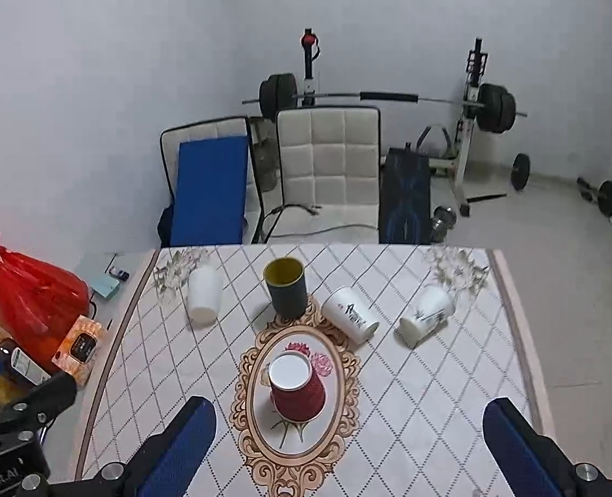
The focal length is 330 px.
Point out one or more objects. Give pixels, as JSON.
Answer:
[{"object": "dark green cup", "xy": [287, 286]}]

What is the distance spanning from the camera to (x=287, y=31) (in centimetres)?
225.9

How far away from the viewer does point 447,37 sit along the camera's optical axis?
2.104 meters

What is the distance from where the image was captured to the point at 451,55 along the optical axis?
2188mm

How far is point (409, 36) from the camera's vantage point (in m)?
2.168

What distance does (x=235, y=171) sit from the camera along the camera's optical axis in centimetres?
161.5

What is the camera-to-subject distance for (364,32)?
2212 millimetres

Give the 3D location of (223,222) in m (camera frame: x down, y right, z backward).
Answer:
(-0.131, -0.393, -1.577)

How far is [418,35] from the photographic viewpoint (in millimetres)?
2145

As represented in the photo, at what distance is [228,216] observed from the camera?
1582 millimetres
